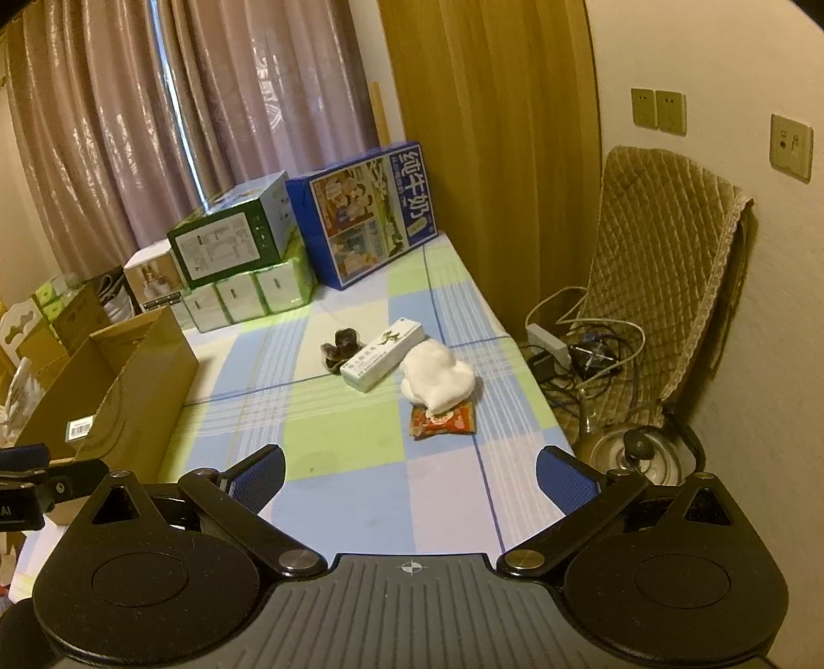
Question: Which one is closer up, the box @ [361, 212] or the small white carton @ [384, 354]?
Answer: small white carton

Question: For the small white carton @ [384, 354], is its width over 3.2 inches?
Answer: Nope.

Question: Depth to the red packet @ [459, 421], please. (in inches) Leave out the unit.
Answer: 16.1

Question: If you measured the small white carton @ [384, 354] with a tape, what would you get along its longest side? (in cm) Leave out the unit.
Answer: 13.1

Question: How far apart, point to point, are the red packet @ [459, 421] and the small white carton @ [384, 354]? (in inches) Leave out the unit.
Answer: 5.8

